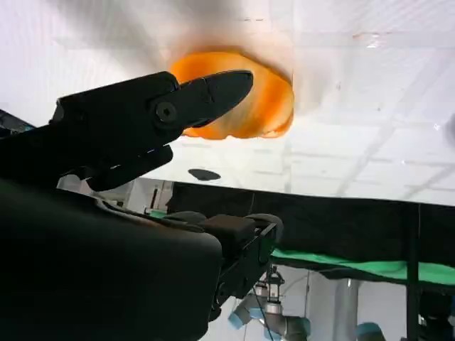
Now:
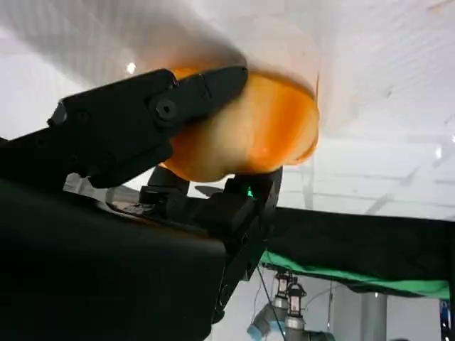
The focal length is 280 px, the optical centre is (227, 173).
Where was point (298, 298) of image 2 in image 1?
[277, 285]
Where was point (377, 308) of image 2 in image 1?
[350, 297]
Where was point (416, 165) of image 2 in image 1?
[366, 146]
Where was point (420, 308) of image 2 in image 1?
[386, 294]
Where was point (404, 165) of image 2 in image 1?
[358, 146]
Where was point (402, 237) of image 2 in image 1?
[368, 223]
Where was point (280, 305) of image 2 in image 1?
[260, 293]
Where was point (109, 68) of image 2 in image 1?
[141, 61]
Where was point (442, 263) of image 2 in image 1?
[401, 245]
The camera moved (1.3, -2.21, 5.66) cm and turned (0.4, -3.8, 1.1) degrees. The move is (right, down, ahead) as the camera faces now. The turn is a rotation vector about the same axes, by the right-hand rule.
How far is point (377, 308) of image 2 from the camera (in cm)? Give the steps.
Match in image 1: (350, 297)
Lens distortion: small
With the camera's turn undone = (350, 297) rotated by (-0.4, 3.8, -1.1) degrees = (376, 301)
Disparity in y = 301 - 308 = -7 px, too small to triangulate
Depth: about 148.8 cm
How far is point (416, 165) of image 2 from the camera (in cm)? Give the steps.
Match in image 1: (366, 146)
Lens distortion: small
With the camera's turn undone = (366, 146) rotated by (-0.4, 3.8, -1.1) degrees = (389, 144)
Disparity in x = 389 - 416 = -27 px
Pixels from centre = 389 - 227 = 162 px
Depth = (focal length * move right - pixels from centre * move ahead) / disparity = (280 * 1.3 - 162 * 5.66) / (-27) = (364 - 916.92) / (-27) = -552.92 / (-27) = 20.5 cm
